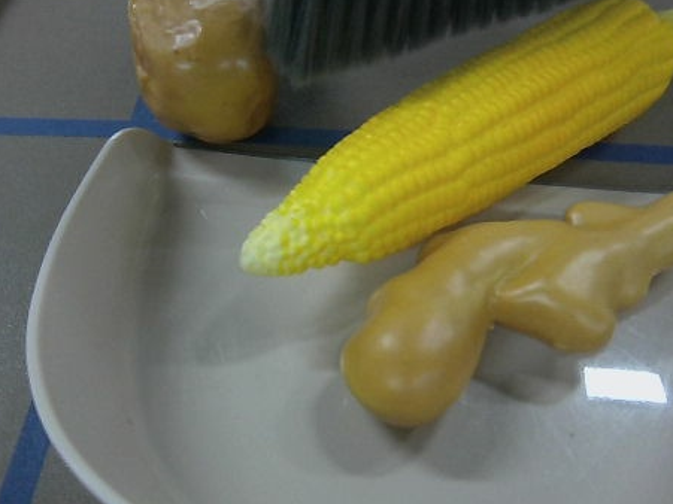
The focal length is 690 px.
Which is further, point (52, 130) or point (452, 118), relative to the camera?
point (52, 130)

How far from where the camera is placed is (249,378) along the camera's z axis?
0.220 m

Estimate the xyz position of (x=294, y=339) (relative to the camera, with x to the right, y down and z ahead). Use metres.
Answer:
(-0.014, 0.029, 0.228)

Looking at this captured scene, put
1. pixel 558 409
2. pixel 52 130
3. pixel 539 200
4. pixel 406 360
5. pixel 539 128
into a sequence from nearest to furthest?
pixel 406 360, pixel 558 409, pixel 539 128, pixel 539 200, pixel 52 130

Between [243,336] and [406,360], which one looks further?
[243,336]

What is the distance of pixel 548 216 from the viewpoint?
0.820ft

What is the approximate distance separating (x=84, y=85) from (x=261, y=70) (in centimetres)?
9.6

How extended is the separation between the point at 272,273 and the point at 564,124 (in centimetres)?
11.3

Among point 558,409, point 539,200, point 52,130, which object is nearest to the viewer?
point 558,409

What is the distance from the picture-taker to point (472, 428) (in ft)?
0.682

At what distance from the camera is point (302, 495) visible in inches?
7.82

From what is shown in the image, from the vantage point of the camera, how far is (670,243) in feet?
0.682

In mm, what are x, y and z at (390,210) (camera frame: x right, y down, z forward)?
(16, -12, 210)

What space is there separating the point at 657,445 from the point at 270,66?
0.595 feet

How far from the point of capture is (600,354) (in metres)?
0.221

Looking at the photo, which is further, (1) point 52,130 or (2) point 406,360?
(1) point 52,130

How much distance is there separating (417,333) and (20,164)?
0.181m

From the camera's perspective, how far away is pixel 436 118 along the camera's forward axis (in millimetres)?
221

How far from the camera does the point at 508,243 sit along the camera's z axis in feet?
0.673

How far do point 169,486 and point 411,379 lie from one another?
3.06 inches

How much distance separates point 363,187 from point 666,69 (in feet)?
0.438

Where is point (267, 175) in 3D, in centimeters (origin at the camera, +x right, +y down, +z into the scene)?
(-2.6, -2.9, 26.7)

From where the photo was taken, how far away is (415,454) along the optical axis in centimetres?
20.4
